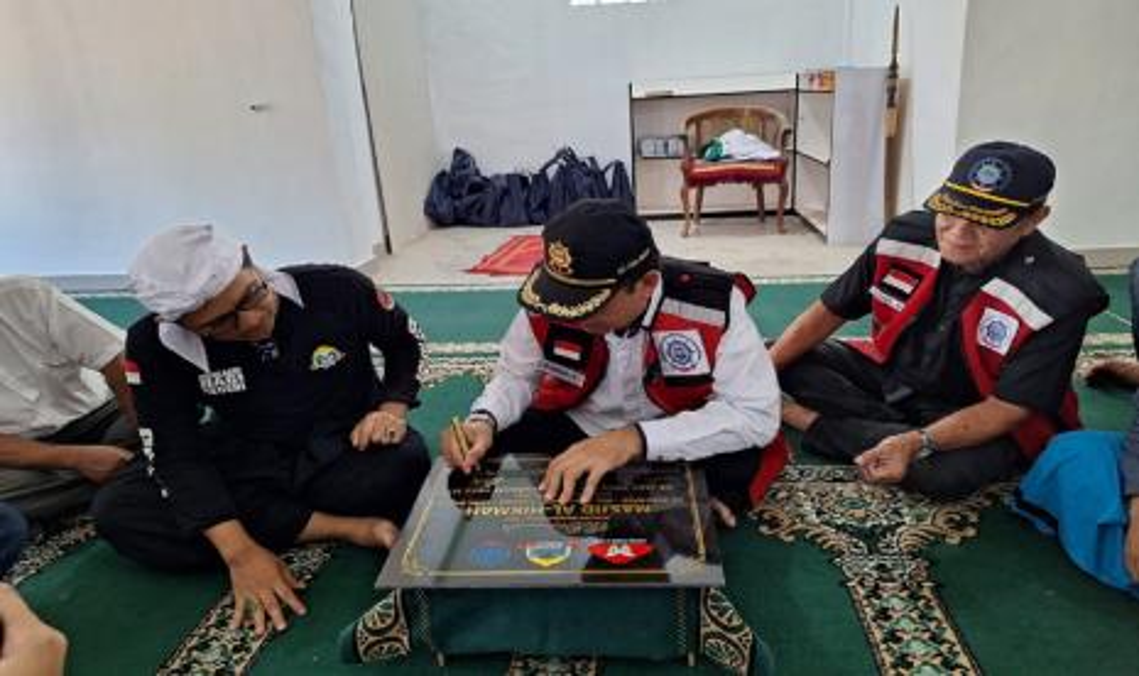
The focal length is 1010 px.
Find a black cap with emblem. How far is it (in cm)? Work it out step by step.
Location: (589, 258)
Edge pixels: (525, 307), (638, 216)
Apparent size = sqrt((638 - 525)^2 + (307 - 216)^2) = 145 px
Physical size: about 25.5 cm
Distance from the camera = focal length * physical size / apparent size = 1010 * 25.5 / 145 = 177.6 cm
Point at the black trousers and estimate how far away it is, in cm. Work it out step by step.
Location: (260, 503)
Edge pixels: (99, 532), (427, 471)
Apparent size = sqrt((427 - 99)^2 + (532 - 471)^2) = 334 px
Physical size: about 71.3 cm
Distance from the camera = focal length * physical size / apparent size = 1010 * 71.3 / 334 = 215.6 cm
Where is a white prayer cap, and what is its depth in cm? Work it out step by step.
Location: (184, 270)
Edge pixels: (135, 292), (238, 243)
Apparent size = sqrt((238 - 135)^2 + (292 - 243)^2) = 114 px
Physical size: about 20.7 cm
Distance from the camera = focal length * physical size / apparent size = 1010 * 20.7 / 114 = 183.4 cm
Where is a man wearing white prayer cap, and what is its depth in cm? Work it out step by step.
Location: (260, 417)
Edge pixels: (246, 251), (260, 628)
Apparent size = sqrt((260 - 246)^2 + (628 - 251)^2) = 377 px
Physical size: about 79.6 cm
Distance from the camera = focal length * physical size / apparent size = 1010 * 79.6 / 377 = 213.3 cm
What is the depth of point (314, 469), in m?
2.155
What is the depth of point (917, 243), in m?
2.344
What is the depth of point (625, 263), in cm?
177.3
